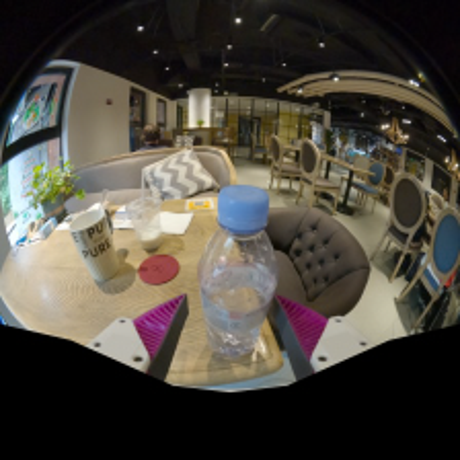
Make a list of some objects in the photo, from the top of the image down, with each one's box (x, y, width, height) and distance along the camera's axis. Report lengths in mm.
1. wooden upholstered chair: [251, 133, 18, 29]; 5799 mm
2. wooden upholstered chair: [269, 136, 33, 57]; 2696 mm
3. wooden upholstered chair: [296, 140, 45, 74]; 1985 mm
4. gray sofa: [64, 146, 172, 68]; 1367 mm
5. gray chevron pillow: [144, 150, 76, 49]; 1239 mm
6. wooden upholstered chair: [351, 162, 35, 50]; 2289 mm
7. clear plastic cup: [125, 197, 37, 54]; 351 mm
8. white paper: [113, 205, 20, 25]; 514 mm
9. white paper cup: [70, 207, 49, 74]; 242 mm
10. brown tufted armchair: [267, 207, 103, 111]; 589 mm
11. white paper: [160, 212, 33, 22]; 514 mm
12. red round coaster: [138, 255, 41, 30]; 342 mm

